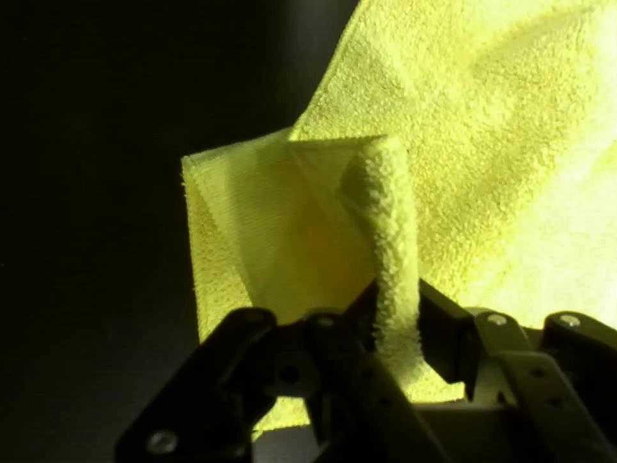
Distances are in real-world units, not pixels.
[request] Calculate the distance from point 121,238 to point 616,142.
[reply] Around 0.252m.
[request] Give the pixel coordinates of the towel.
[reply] 474,161
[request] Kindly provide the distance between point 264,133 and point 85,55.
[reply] Around 0.096m.
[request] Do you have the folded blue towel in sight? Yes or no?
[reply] No.
